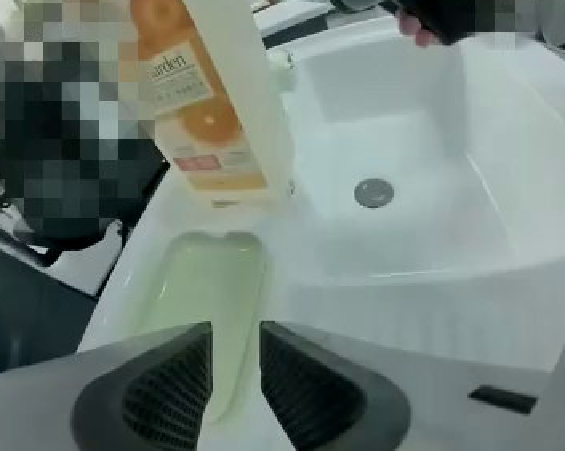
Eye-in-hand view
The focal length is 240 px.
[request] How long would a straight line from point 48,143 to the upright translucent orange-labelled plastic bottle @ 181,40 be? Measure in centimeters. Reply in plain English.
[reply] The segment joining point 48,143 and the upright translucent orange-labelled plastic bottle @ 181,40 has a length of 47.0cm.
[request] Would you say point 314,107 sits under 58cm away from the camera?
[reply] yep
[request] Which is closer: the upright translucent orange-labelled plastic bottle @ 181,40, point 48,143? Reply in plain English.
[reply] Out of the upright translucent orange-labelled plastic bottle @ 181,40 and point 48,143, closest to the camera is the upright translucent orange-labelled plastic bottle @ 181,40.
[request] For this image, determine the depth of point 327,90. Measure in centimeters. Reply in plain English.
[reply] Point 327,90 has a depth from the camera of 41.9cm.
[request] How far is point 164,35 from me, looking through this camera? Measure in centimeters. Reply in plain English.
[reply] In camera coordinates, point 164,35 has a depth of 9.9cm.
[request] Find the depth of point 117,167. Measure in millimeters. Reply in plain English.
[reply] The estimated depth of point 117,167 from the camera is 416mm.
